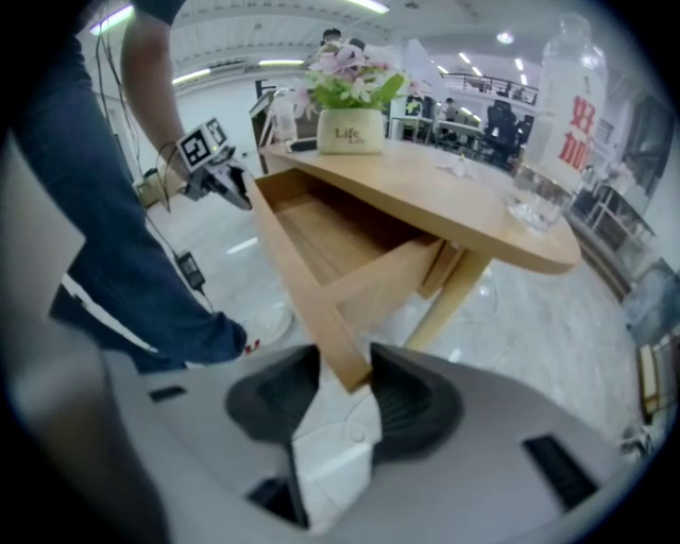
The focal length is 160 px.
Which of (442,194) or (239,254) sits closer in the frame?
(442,194)

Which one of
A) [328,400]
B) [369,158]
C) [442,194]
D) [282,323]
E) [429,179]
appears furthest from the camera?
[282,323]

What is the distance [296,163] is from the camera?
241mm

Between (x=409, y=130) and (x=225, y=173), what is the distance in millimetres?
4148

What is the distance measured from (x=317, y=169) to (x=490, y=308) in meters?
0.827

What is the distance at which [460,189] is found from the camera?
0.144 meters

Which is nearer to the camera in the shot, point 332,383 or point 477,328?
point 332,383

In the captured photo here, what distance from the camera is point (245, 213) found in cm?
112.5

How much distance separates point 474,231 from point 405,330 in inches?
20.13

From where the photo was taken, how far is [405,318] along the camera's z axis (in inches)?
21.62

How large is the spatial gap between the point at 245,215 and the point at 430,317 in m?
1.353

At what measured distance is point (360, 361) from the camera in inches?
3.64

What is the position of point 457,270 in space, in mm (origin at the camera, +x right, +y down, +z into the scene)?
(134, 4, 166)

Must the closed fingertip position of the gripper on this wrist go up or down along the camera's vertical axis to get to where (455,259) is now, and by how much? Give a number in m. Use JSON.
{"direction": "up", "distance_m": 0.061}

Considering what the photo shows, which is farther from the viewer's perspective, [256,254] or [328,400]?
[256,254]

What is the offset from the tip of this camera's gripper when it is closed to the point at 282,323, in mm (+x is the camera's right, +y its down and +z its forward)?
(-200, 134, 387)

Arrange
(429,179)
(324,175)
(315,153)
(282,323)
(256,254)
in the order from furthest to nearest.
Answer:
(256,254)
(282,323)
(315,153)
(324,175)
(429,179)

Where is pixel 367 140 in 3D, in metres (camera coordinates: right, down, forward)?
(0.040, -0.224, 0.238)

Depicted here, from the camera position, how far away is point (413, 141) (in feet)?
8.898

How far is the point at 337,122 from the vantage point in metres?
0.219

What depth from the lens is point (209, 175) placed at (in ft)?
0.717

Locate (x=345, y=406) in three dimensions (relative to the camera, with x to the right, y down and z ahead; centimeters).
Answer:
(0.3, 37.5, 34.9)

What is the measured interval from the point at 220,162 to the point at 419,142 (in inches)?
154.99

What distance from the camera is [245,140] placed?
395.3 centimetres

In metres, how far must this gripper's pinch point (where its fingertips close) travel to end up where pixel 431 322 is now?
0.198

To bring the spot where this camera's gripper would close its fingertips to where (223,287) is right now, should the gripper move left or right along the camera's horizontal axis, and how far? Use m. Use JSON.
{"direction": "left", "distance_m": 0.555}

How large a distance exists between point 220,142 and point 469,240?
396mm
